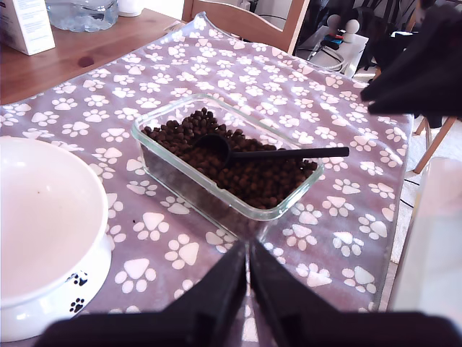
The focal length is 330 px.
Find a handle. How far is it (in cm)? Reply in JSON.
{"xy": [336, 151], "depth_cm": 32.4}
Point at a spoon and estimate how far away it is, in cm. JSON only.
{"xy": [214, 141], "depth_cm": 35.7}
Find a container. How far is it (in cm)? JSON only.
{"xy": [225, 210], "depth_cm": 30.1}
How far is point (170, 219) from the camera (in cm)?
32.8
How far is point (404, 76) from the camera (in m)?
0.267
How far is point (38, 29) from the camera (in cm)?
54.2
